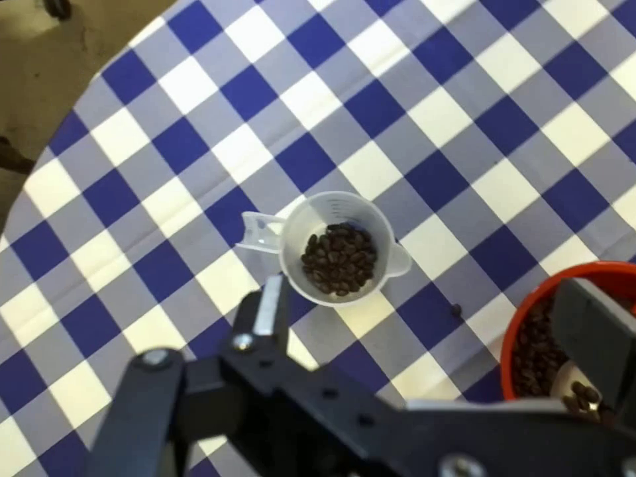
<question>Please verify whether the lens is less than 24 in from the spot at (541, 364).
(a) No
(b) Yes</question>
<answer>(b) Yes</answer>
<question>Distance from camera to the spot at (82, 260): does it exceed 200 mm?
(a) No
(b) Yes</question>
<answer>(b) Yes</answer>
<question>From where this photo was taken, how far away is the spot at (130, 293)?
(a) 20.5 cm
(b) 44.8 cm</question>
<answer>(b) 44.8 cm</answer>
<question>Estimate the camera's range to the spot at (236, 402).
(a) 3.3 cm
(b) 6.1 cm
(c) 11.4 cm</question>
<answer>(c) 11.4 cm</answer>
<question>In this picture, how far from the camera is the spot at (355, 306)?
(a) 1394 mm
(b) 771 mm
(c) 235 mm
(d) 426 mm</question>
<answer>(d) 426 mm</answer>
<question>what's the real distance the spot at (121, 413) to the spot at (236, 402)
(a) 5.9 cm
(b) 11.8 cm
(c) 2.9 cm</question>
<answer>(c) 2.9 cm</answer>
